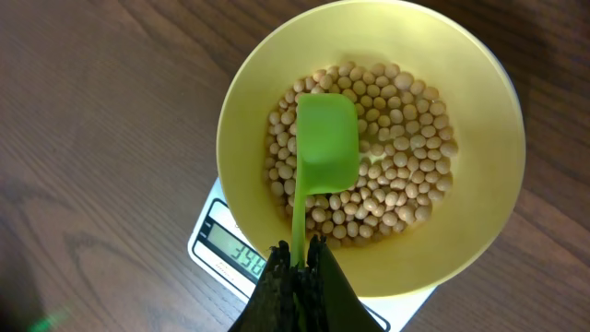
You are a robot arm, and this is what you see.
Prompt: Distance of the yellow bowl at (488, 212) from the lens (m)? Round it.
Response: around 0.11m

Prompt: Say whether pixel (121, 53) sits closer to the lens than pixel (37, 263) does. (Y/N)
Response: Y

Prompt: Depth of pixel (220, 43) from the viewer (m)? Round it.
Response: around 0.22m

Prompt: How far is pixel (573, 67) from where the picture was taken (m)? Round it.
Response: around 0.16m

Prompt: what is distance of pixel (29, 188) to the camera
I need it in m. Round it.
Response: around 0.31m

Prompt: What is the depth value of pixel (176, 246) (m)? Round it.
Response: around 0.25m

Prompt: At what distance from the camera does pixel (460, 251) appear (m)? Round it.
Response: around 0.12m

